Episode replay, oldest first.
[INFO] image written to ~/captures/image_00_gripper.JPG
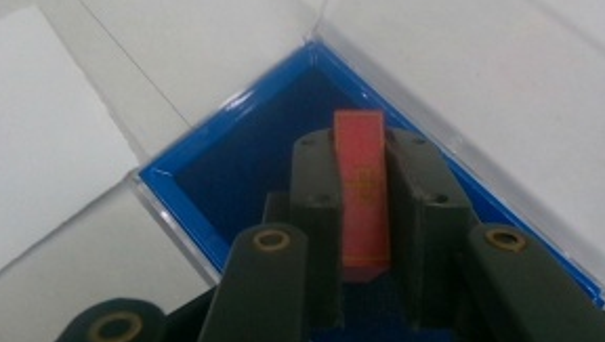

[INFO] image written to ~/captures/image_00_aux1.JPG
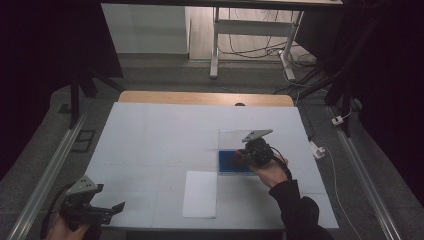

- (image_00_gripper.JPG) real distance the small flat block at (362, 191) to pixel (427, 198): 0.8 in
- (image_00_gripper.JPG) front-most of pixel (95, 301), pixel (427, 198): Pixel (427, 198)
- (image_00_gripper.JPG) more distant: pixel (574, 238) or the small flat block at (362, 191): Pixel (574, 238)
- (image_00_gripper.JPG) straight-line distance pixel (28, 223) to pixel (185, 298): 2.5 in
